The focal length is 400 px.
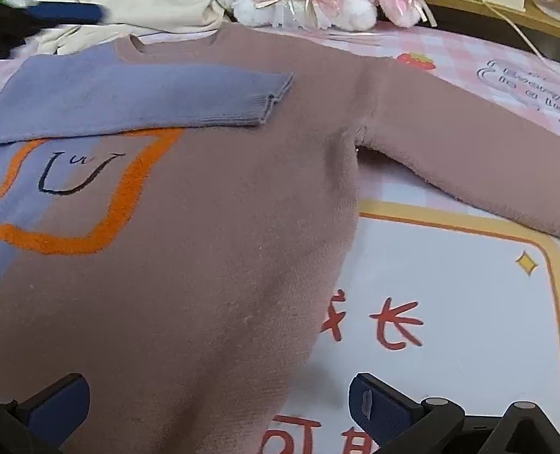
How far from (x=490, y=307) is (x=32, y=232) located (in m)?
0.259

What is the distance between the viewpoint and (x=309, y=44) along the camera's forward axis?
0.343 m

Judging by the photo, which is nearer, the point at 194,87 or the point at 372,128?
the point at 372,128

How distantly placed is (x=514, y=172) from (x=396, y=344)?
0.495 feet

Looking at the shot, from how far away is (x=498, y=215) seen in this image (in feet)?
0.707

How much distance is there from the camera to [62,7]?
202 millimetres

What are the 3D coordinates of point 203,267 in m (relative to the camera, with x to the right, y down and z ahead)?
(-0.036, 0.019, 0.191)

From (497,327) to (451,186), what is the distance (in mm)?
87

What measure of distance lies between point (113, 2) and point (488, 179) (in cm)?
46.7

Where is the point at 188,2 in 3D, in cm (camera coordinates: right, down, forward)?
(-9.3, -26.4, 41.0)

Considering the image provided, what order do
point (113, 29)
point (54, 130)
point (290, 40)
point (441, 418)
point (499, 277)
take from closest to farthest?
point (441, 418) < point (499, 277) < point (54, 130) < point (290, 40) < point (113, 29)

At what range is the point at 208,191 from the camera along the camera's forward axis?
0.739 feet

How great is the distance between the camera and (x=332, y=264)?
18.6 centimetres

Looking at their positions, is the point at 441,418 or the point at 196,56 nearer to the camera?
the point at 441,418

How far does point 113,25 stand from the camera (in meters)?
0.433

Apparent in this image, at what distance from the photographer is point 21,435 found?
0.060 m

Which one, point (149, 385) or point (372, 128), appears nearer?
point (149, 385)

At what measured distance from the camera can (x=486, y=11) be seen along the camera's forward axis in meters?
0.383

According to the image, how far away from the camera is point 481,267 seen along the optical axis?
0.192 m

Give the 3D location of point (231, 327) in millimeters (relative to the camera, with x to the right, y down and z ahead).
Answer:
(-20, 43, 168)

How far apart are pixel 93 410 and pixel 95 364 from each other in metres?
0.022

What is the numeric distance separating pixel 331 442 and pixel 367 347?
0.146 ft

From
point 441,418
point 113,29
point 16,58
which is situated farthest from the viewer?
point 16,58
